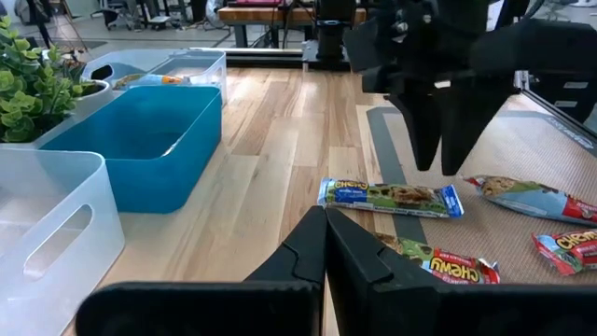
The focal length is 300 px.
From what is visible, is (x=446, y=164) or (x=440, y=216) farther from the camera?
(x=440, y=216)

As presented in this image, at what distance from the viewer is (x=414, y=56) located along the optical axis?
23.6 centimetres

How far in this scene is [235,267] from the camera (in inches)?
10.00

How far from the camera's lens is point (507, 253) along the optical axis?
0.262 m

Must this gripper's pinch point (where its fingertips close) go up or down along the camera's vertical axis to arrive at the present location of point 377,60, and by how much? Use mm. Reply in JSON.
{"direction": "up", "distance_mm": 104}

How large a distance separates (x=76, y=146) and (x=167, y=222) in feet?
0.453

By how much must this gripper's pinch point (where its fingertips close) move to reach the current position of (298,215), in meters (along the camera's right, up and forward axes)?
(-0.013, -0.025, 0.196)

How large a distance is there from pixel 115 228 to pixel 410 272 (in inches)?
10.46

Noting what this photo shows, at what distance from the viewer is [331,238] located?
8.4 cm

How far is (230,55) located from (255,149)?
0.453m

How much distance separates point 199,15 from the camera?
3.888 meters

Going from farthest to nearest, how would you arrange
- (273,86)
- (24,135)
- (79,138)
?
(273,86)
(79,138)
(24,135)

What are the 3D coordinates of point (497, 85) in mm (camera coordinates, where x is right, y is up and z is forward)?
(143, 63, 218)

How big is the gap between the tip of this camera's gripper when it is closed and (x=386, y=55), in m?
0.169

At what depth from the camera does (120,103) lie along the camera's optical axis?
0.389 m

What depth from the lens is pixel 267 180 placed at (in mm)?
353

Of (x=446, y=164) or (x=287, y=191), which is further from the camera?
(x=287, y=191)

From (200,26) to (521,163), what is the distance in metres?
4.243

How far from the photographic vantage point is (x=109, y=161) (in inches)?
10.26

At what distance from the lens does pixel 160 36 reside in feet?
11.533

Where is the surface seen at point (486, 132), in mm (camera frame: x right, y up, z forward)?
(277, 59, 448)

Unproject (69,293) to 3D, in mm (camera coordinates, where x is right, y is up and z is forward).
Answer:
(-164, -86, 211)

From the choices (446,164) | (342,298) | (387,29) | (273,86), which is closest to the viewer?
(342,298)

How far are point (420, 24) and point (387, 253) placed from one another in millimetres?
216

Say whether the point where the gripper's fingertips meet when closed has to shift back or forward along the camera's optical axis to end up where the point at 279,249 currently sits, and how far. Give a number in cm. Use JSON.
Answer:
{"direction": "back", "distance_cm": 3.8}

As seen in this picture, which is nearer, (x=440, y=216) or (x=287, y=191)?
(x=440, y=216)

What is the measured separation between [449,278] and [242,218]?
188 millimetres
